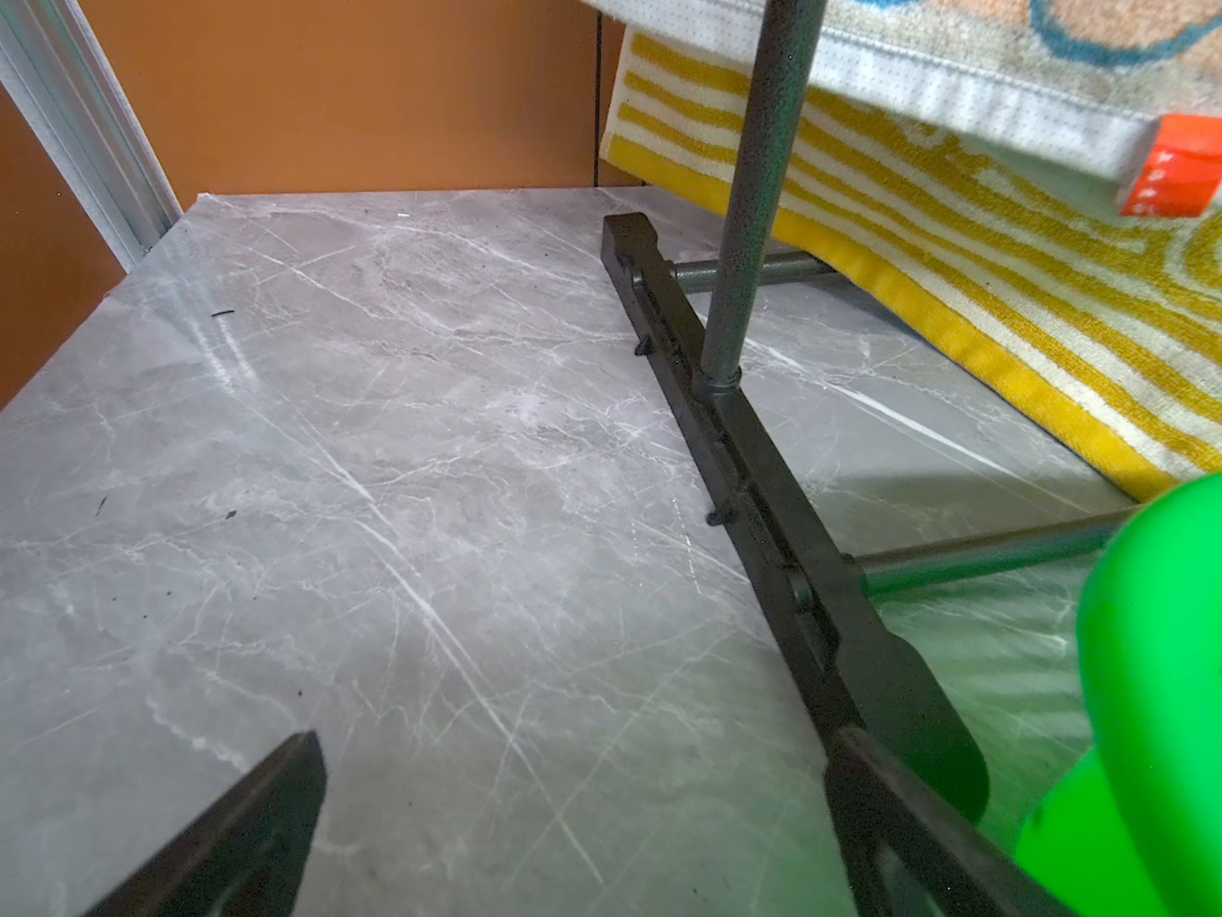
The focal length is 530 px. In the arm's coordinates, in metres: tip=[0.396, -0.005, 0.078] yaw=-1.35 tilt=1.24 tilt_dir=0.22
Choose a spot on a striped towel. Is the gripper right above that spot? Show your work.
Striped towel: pixel (1163, 335)
Going straight down, the gripper lands at: (578, 841)
Gap right in the picture ≈ 0.244 m
Gap up in the picture ≈ 0.158 m
Picture right, in the arm's axes = (cos(yaw), sin(yaw)) = (cos(-1.35), sin(-1.35)) = (0.219, -0.976)
Picture up, in the arm's axes = (-sin(yaw), cos(yaw)) = (0.976, 0.219)
Move = gap right * picture right + gap up * picture up = 0.244 * (0.219, -0.976) + 0.158 * (0.976, 0.219) = (0.208, -0.204) m
New position = tip + move = (0.396, -0.005) + (0.208, -0.204) = (0.604, -0.209) m
Distance to move = sqrt(0.208^2 + (-0.204)^2) = 0.291 m
Lined up (within 0.02 m)? 0.291 >= 0.02, so no
